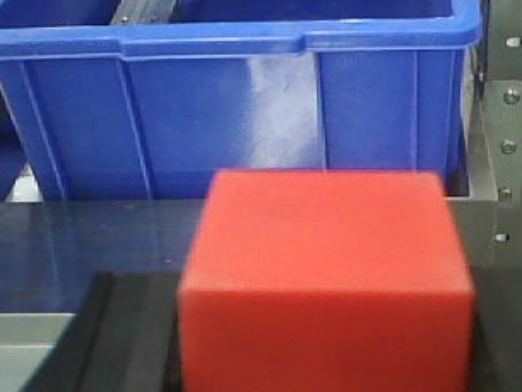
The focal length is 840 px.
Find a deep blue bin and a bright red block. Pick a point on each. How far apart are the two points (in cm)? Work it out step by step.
Deep blue bin: at (315, 48), depth ≈ 53.9 cm
Bright red block: at (327, 290), depth ≈ 9.1 cm
Gap in the image plane ≈ 5.2 cm
Depth gap = 53.9 − 9.1 = 44.8 cm
Distance = √(gap in the image plane² + depth gap²) = √(5.2² + 44.8²) = 45.1 cm
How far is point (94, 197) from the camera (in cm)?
62.5
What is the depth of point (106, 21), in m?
0.787
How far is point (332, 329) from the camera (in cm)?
9.2
